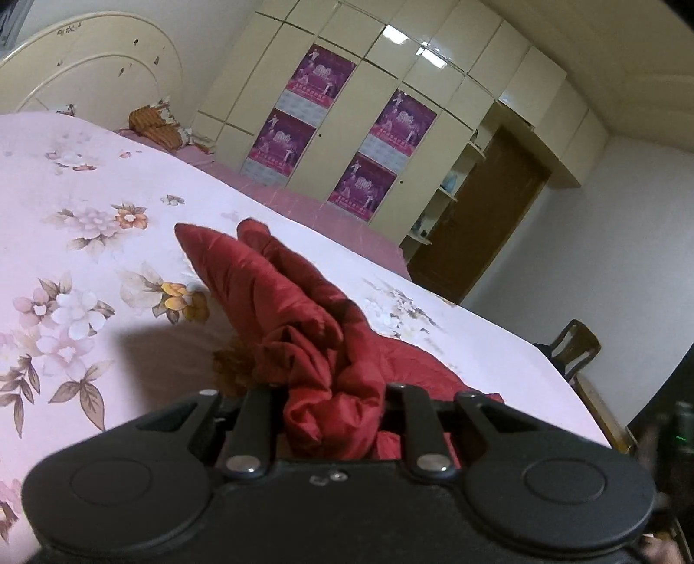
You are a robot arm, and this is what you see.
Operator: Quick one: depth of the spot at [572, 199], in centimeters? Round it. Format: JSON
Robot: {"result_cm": 246}
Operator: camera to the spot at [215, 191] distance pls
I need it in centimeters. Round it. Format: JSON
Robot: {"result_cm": 62}
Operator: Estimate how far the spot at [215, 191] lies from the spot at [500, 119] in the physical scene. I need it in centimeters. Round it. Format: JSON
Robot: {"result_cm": 285}
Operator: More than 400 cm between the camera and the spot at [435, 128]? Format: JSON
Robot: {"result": false}
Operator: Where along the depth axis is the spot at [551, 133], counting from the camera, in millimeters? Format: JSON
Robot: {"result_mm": 2152}
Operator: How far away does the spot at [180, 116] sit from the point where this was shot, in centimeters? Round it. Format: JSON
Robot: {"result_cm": 186}
